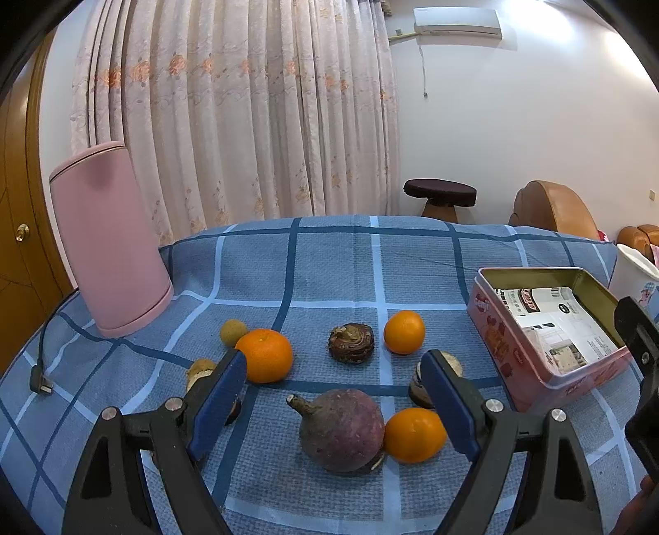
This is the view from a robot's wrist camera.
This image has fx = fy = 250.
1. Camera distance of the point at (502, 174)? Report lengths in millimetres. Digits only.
1792
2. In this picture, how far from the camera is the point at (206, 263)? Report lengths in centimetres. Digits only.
32.1
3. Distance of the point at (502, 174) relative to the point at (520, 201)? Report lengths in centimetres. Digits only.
56.4
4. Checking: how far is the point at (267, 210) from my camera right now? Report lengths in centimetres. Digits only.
123.1
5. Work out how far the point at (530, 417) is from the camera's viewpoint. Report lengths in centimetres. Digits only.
5.6
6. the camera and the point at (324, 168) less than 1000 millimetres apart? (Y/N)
N
